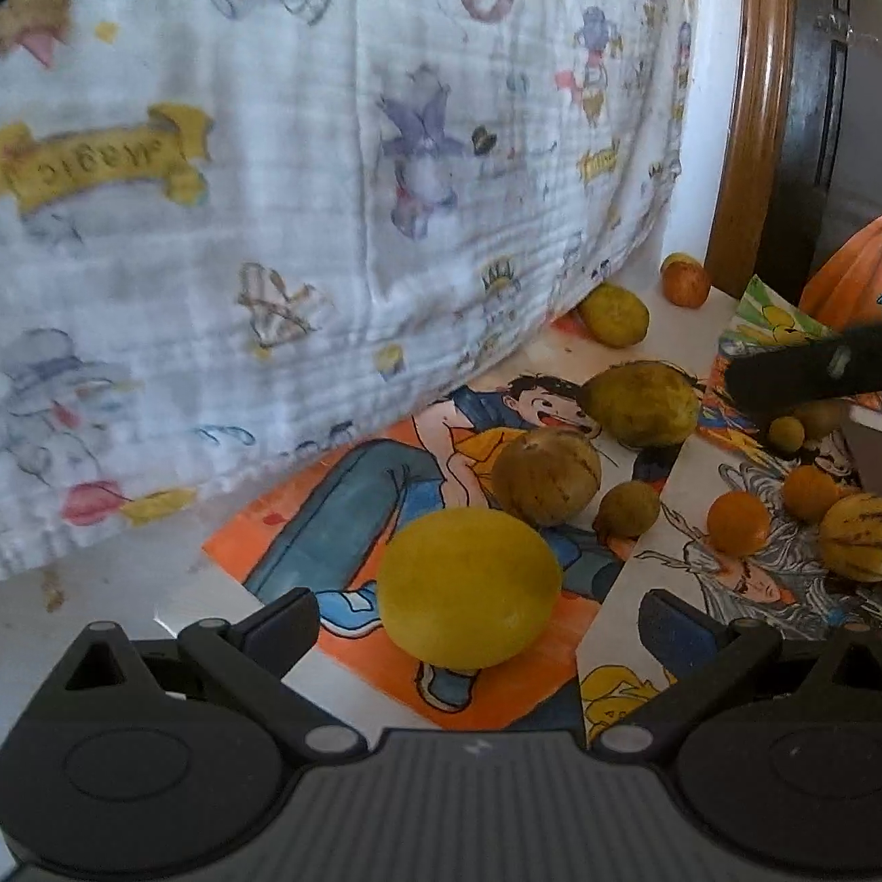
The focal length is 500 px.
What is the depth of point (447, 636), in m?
0.148
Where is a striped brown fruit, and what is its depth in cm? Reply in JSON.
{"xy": [547, 476], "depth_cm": 21.1}
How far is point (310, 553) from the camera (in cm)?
19.7
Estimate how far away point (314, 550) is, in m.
0.199
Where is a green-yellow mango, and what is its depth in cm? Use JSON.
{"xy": [641, 404], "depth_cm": 27.6}
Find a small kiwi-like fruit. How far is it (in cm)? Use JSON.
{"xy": [627, 509], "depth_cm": 22.6}
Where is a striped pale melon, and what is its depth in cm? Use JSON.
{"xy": [863, 537], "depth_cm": 19.8}
